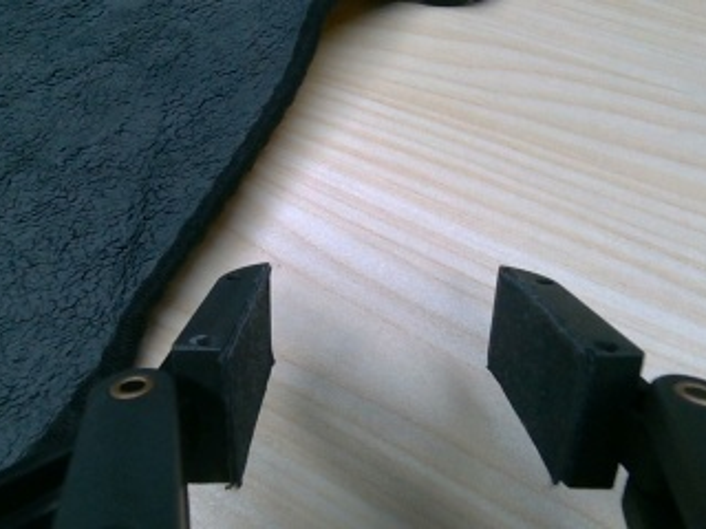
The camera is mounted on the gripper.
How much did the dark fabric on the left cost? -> I can't tell what the fabric cost just from seeing it.
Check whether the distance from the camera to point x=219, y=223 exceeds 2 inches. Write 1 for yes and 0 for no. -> 1
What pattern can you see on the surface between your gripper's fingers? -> It has a streaky grain pattern of roughly parallel lines.
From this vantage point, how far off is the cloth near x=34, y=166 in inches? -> 5.9 inches
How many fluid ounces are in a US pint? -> 16 fluid ounces
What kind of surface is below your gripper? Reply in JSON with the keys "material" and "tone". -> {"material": "wood or wood-look", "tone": "light"}
